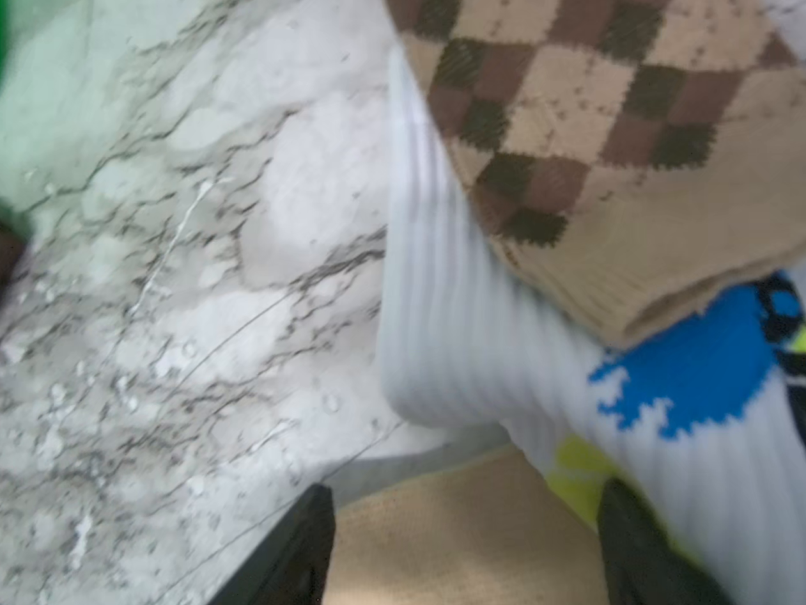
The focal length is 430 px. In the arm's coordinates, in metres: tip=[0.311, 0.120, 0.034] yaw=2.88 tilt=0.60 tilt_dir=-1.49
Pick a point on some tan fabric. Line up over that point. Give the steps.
Tan fabric: pixel (442, 584)
Going straight down, the gripper lands at: (486, 479)
Gap right in the image ≈ -0.012 m
Gap up in the image ≈ -0.026 m
Image right, in the arm's axes = (cos(yaw), sin(yaw)) = (cos(2.88), sin(2.88)) = (-0.966, 0.259)
Image up, in the arm's axes = (-sin(yaw), cos(yaw)) = (-0.259, -0.966)
Move = gap right × image right + gap up × image up = -0.012 × (-0.966, 0.259) + (-0.026) × (-0.259, -0.966) = (0.018, 0.022) m
Goal = tip + move = (0.311, 0.120) + (0.018, 0.022) = (0.329, 0.142) m
Distance to move = √(0.018² + 0.022²) = 0.028 m
Lined up to begin with (within 0.02 m)? 0.028 ≥ 0.02, so no
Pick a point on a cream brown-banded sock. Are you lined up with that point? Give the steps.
Cream brown-banded sock: pixel (659, 165)
Going straight down, the gripper lands at: (486, 479)
Gap right in the image ≈ 0.043 m
Gap up in the image ≈ 0.073 m
Image right, in the arm's axes = (cos(yaw), sin(yaw)) = (cos(2.88), sin(2.88)) = (-0.966, 0.259)
Image up, in the arm's axes = (-sin(yaw), cos(yaw)) = (-0.259, -0.966)
Move = gap right × image right + gap up × image up = 0.043 × (-0.966, 0.259) + 0.073 × (-0.259, -0.966) = (-0.060, -0.059) m
Goal = tip + move = (0.311, 0.120) + (-0.060, -0.059) = (0.251, 0.061) m
Distance to move = √((-0.060)² + (-0.059)²) = 0.084 m
Lined up (within 0.02 m)? 0.084 ≥ 0.02, so no
